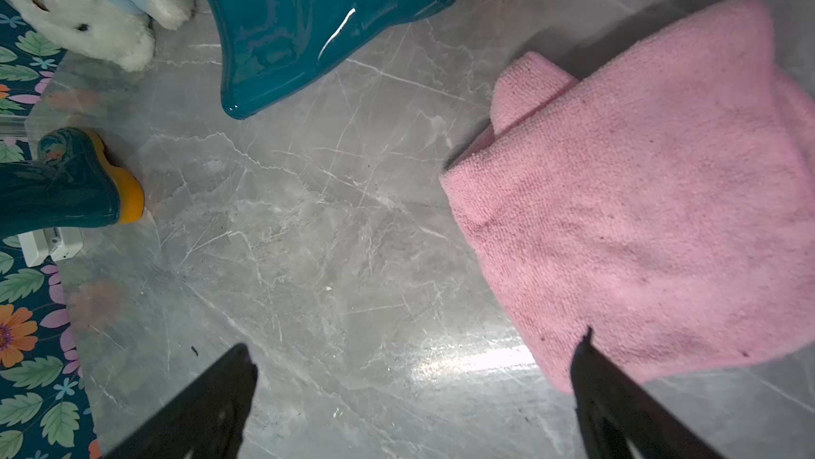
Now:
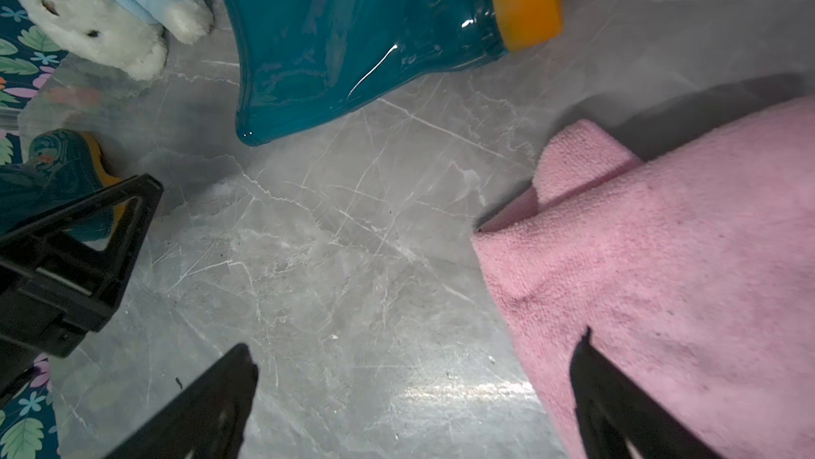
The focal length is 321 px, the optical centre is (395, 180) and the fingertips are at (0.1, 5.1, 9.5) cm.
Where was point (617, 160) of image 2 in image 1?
[558, 84]
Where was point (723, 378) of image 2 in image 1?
[660, 270]
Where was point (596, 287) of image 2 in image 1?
[547, 204]
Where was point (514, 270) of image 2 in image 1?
[475, 197]
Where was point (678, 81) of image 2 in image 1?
[615, 7]
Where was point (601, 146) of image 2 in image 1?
[544, 73]
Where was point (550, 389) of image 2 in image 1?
[513, 302]
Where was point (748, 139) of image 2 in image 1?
[666, 46]
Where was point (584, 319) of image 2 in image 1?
[538, 234]
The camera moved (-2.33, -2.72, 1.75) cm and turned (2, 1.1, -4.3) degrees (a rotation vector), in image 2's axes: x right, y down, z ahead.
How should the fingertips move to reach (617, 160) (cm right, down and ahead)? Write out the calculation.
In image 1: (558, 84)
Lens distortion: small
Corrected for the turn = (558, 84) rotated by (-2, -1.1, 4.3) degrees = (555, 109)
Parallax in x = 555 - 617 = -62 px
Pixels from centre = 555 - 395 = 160 px
Depth = (focal length * move right - pixels from centre * move ahead) / parallax = (321 * (-2.33) - 160 * 1.75) / (-62) = (-747.93 - 280) / (-62) = -1027.93 / (-62) = 16.6 cm
Right of the camera = (x - centre x) * depth / focal length = (617 - 395) * 16.6 / 321 = 11.5 cm
Down from the camera = (y - centre y) * depth / focal length = (160 - 180) * 16.6 / 321 = -1.0 cm
From the fingertips = (right, down, depth) - fingertips = (11.5, -1.0, 16.6) - (0.1, 5.1, 9.5) = (11.4, -6.1, 7.1) cm
Between the fingers? no
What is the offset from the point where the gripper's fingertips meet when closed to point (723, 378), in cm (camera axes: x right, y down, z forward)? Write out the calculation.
In image 1: (660, 270)
Lens distortion: small
Corrected for the turn = (660, 270) rotated by (-2, -1.1, 4.3) degrees = (645, 300)
Parallax in x = 645 - 723 = -78 px
Pixels from centre = 645 - 395 = 250 px
Depth = (focal length * move right - pixels from centre * move ahead) / parallax = (321 * (-2.33) - 250 * 1.75) / (-78) = (-747.93 - 437.5) / (-78) = -1185.43 / (-78) = 15.2 cm
Right of the camera: about 15.6 cm
Down from the camera: about 8.7 cm
From the fingertips = (right, down, depth) - fingertips = (15.6, 8.7, 15.2) - (0.1, 5.1, 9.5) = (15.5, 3.6, 5.7) cm
Between the fingers? no
